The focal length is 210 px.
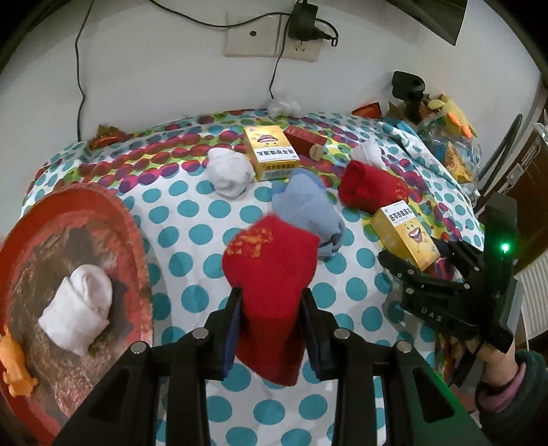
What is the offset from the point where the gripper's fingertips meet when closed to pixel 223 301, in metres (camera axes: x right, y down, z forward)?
(-0.039, 0.020, 0.039)

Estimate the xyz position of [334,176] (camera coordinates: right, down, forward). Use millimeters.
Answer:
(88, -83, 273)

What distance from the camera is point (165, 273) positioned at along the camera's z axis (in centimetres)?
17.4

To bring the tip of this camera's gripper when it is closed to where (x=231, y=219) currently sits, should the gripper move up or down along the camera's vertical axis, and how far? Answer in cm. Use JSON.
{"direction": "up", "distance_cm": 5.3}

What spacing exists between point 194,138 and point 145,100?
130 mm

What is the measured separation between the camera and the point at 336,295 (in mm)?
185

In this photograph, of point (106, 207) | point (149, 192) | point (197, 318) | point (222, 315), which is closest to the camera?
point (222, 315)

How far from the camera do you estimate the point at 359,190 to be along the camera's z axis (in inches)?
8.55

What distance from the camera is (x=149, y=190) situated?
8.76 inches

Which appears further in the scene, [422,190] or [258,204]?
[422,190]

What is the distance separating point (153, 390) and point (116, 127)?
408 mm

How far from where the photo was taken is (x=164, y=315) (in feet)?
0.507

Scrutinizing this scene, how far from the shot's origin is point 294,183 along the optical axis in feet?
0.676

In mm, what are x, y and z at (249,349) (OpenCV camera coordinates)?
(-12, 62, 104)

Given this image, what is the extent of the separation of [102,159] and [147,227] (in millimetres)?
188

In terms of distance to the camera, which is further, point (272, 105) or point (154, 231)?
point (272, 105)

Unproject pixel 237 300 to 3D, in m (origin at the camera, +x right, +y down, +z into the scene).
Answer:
(-0.016, 0.031, 0.099)

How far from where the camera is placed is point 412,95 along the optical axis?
0.315m

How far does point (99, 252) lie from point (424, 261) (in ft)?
1.148

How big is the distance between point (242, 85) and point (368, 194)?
0.286m

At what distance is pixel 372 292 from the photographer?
18.9 cm

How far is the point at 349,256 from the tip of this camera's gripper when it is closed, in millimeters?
115

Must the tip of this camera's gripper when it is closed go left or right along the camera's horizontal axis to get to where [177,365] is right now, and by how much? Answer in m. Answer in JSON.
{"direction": "left", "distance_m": 0.031}

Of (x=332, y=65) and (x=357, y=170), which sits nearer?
(x=357, y=170)

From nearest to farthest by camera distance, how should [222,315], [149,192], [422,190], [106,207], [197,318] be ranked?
[222,315] → [197,318] → [106,207] → [149,192] → [422,190]

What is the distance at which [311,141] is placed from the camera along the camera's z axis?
26.4cm

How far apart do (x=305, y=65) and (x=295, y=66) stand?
20 mm
